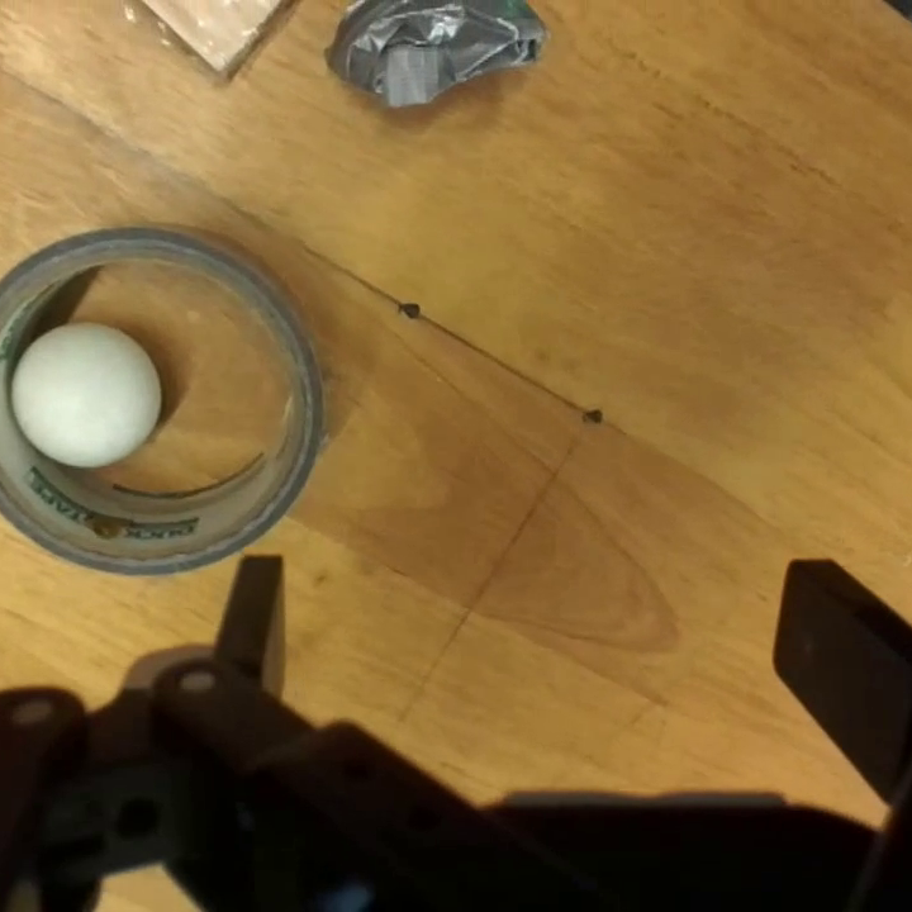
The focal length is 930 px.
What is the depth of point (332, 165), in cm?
26.8
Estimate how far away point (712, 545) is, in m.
0.31
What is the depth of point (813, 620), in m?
0.15
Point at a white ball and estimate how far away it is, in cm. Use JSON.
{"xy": [82, 375], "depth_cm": 24.8}
